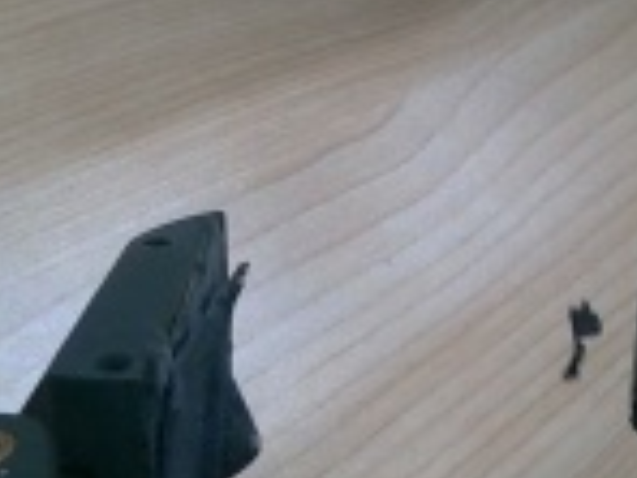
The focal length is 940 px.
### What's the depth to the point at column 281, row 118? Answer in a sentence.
The point at column 281, row 118 sits 8.0 in from the camera.

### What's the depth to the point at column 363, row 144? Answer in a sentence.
The point at column 363, row 144 sits 8.2 in from the camera.

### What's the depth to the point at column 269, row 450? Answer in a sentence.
The point at column 269, row 450 sits 6.7 in from the camera.

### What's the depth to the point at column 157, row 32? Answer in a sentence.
The point at column 157, row 32 sits 8.0 in from the camera.

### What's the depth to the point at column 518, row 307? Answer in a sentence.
The point at column 518, row 307 sits 7.9 in from the camera.

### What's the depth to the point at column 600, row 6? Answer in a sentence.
The point at column 600, row 6 sits 10.0 in from the camera.

